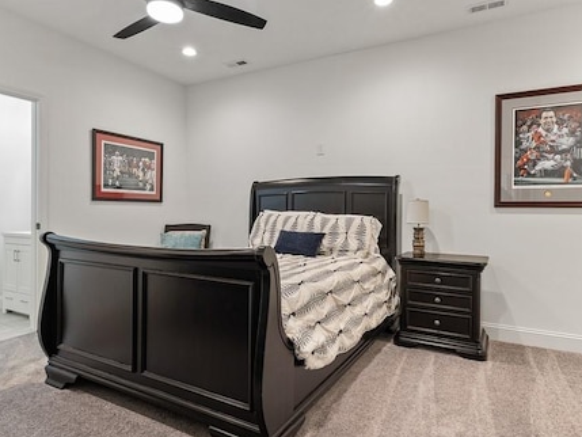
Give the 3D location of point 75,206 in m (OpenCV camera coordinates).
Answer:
(-2.20, -0.12, 3.84)

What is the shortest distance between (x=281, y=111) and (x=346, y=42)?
42.4 inches

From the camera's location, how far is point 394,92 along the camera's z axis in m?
3.74

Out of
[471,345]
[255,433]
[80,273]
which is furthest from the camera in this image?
[471,345]

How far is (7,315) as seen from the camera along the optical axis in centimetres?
423

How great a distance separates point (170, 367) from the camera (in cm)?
199

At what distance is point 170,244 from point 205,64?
220 centimetres

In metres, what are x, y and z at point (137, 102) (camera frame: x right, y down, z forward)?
(-1.83, -1.39, 4.44)

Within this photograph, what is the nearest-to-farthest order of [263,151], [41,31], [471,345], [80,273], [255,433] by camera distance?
[255,433], [80,273], [471,345], [41,31], [263,151]

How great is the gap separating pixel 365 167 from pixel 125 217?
2.79m

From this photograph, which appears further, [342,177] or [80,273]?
[342,177]

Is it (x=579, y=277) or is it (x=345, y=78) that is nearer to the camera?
(x=579, y=277)

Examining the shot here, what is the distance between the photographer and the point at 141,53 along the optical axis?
4087 millimetres

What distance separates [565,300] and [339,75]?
9.88 ft

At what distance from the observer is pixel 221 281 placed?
5.79 ft

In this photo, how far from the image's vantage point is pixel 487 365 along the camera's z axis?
9.04 ft

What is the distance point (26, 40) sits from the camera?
341 centimetres

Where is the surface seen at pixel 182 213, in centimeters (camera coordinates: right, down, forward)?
(-148, -7, 511)

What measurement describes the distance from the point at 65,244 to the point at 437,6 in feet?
11.0

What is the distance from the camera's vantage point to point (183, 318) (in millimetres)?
1920

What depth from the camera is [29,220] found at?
4.68m

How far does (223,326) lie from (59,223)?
2787 mm
